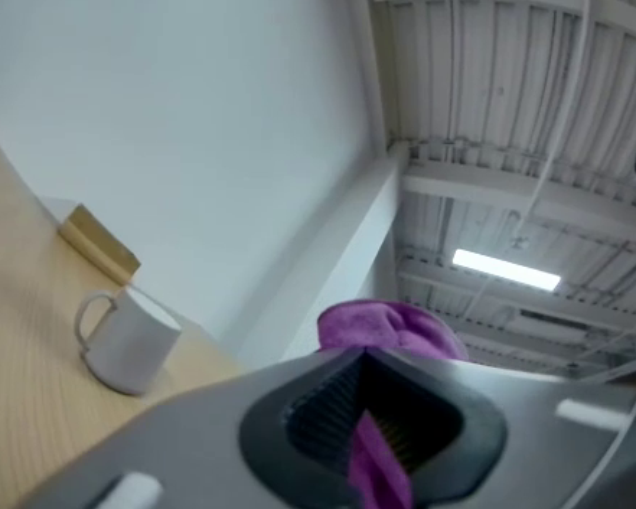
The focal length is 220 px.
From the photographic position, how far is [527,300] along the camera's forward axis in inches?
88.95

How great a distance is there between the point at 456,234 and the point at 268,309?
93.92 inches

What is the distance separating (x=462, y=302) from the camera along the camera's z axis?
3.328 meters

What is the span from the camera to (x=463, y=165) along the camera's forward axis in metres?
1.638

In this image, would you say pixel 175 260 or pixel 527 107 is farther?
pixel 527 107

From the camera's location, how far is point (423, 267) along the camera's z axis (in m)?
3.144

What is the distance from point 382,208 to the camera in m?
1.593

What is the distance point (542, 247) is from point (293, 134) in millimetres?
2828

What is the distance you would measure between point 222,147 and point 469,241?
2.767 meters

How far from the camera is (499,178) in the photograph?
55.97 inches

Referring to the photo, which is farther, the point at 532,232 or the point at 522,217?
the point at 532,232

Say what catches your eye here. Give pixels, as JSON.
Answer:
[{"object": "mug", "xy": [129, 339]}, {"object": "cloth", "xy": [385, 329]}]

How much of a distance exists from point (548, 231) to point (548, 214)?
2.040ft

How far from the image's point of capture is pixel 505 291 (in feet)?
8.039

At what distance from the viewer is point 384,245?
8.634 ft

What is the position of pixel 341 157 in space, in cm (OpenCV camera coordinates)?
(14.2, -64.4, 135.6)

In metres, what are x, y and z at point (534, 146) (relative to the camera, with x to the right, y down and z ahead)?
(1.728, -0.876, 1.114)

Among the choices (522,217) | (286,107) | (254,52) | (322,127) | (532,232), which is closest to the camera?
(254,52)
